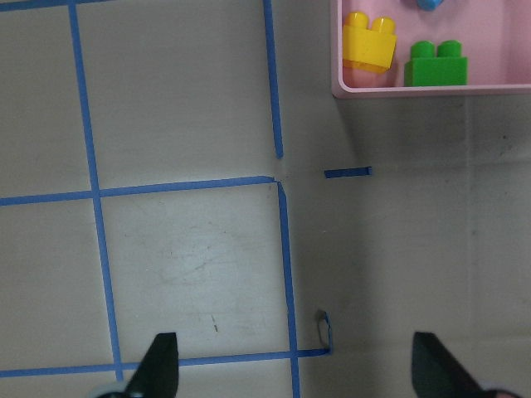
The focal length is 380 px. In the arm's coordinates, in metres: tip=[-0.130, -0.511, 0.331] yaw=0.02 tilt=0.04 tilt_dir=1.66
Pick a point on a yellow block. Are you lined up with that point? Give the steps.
Yellow block: at (367, 47)
Going straight down, the gripper lands at: (280, 225)
Offset right in the image: about 0.103 m
Offset up in the image: about 0.212 m
Image right, in the arm's axes = (cos(yaw), sin(yaw)) = (cos(0.02), sin(0.02)) = (1.000, 0.020)
Image up, in the arm's axes = (-sin(yaw), cos(yaw)) = (-0.020, 1.000)
Move = offset right * image right + offset up * image up = 0.103 * (1.000, 0.020) + 0.212 * (-0.020, 1.000) = (0.099, 0.214) m
Goal = tip + move = (-0.130, -0.511) + (0.099, 0.214) = (-0.031, -0.297) m
Length of the move = sqrt(0.099^2 + 0.214^2) = 0.236 m
Lined up (within 0.02 m)? 0.236 >= 0.02, so no
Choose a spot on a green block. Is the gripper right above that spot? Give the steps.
Green block: at (426, 70)
Going straight down, the gripper lands at: (280, 225)
Offset right in the image: about 0.172 m
Offset up in the image: about 0.185 m
Image right, in the arm's axes = (cos(yaw), sin(yaw)) = (cos(0.02), sin(0.02)) = (1.000, 0.020)
Image up, in the arm's axes = (-sin(yaw), cos(yaw)) = (-0.020, 1.000)
Move = offset right * image right + offset up * image up = 0.172 * (1.000, 0.020) + 0.185 * (-0.020, 1.000) = (0.168, 0.188) m
Goal = tip + move = (-0.130, -0.511) + (0.168, 0.188) = (0.038, -0.323) m
Length of the move = sqrt(0.168^2 + 0.188^2) = 0.252 m
Lined up (within 0.02 m)? 0.252 >= 0.02, so no
